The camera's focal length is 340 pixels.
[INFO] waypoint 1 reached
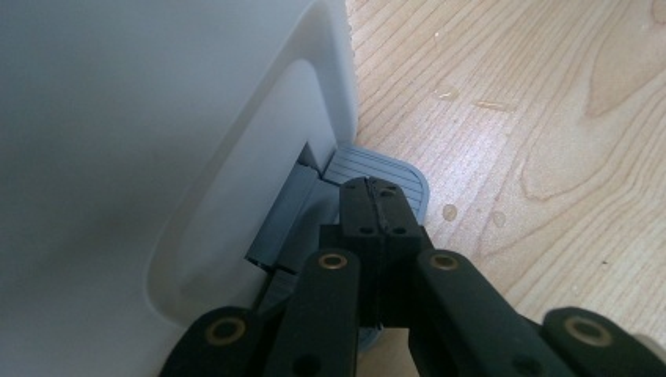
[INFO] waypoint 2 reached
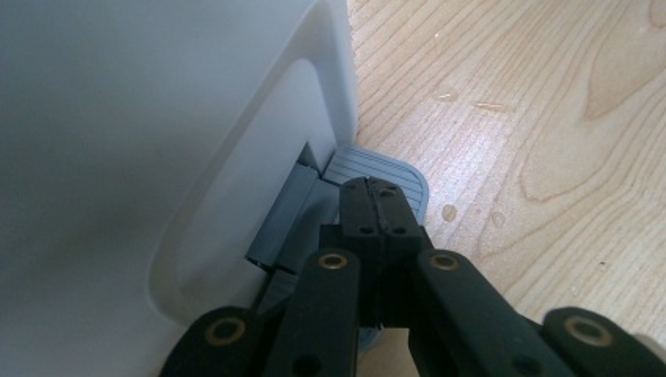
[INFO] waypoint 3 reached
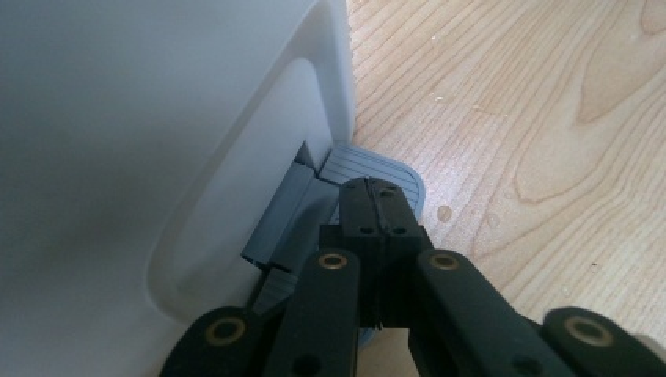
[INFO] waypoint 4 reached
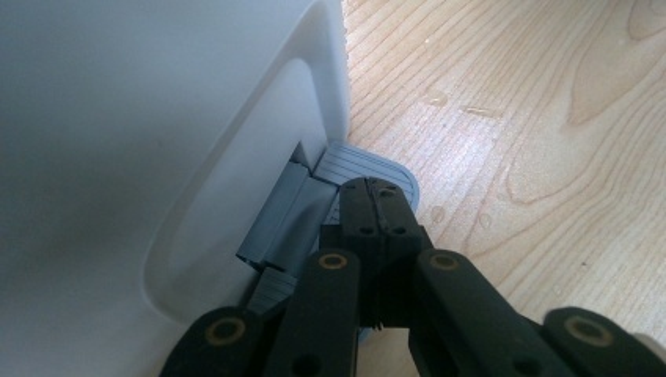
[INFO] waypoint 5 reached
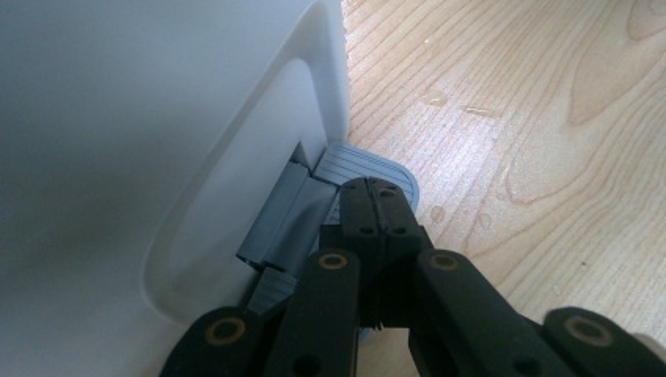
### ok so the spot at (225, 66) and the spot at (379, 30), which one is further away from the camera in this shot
The spot at (379, 30).

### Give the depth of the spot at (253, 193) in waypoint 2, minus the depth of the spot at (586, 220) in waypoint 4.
-1.1 inches.

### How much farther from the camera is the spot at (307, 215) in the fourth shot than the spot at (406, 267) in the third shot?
1.0 inches.

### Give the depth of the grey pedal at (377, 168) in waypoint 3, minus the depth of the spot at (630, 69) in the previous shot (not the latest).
-1.0 inches.

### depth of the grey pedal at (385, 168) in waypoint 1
4.7 inches.

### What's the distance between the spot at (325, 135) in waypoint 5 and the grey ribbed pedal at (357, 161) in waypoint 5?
0.6 inches.

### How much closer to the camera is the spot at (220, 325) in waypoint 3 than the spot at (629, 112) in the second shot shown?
2.8 inches.

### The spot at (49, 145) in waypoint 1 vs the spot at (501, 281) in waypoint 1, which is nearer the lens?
The spot at (49, 145) in waypoint 1.

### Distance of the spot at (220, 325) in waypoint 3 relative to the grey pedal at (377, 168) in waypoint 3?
2.9 inches.

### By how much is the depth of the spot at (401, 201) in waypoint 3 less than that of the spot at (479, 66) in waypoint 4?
2.6 inches.

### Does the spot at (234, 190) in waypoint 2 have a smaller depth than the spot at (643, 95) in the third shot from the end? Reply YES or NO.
YES.

